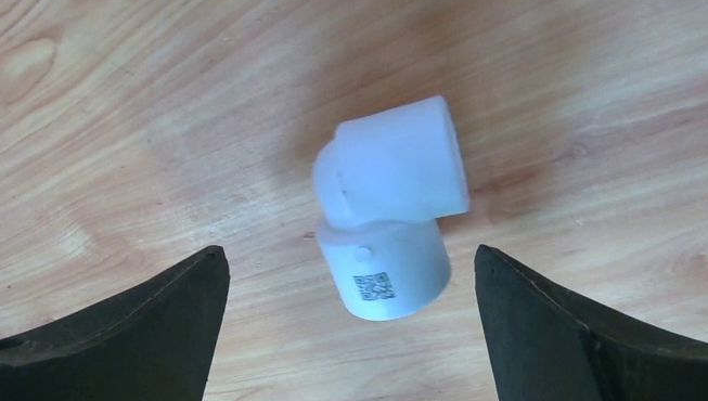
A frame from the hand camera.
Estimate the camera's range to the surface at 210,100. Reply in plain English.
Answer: About 158 mm from the camera.
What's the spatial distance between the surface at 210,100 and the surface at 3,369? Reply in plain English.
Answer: About 117 mm, straight-line.
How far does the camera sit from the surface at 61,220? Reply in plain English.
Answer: Roughly 202 mm from the viewpoint.
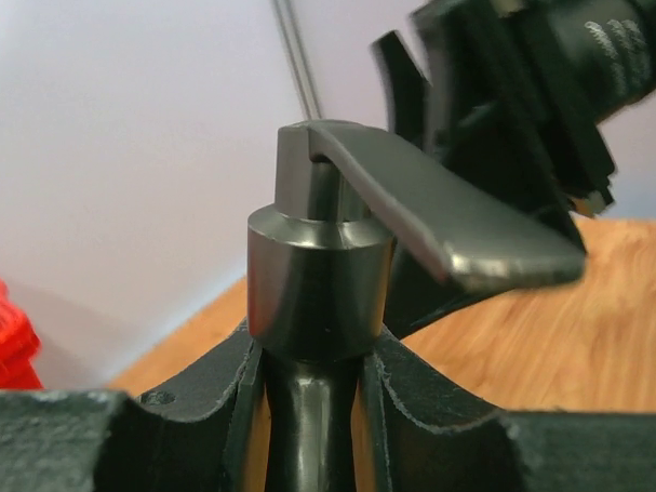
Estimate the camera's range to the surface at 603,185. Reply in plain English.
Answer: About 165 mm from the camera.
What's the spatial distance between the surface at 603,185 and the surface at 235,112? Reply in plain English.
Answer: About 724 mm, straight-line.
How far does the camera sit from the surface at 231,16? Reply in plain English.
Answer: Roughly 792 mm from the viewpoint.
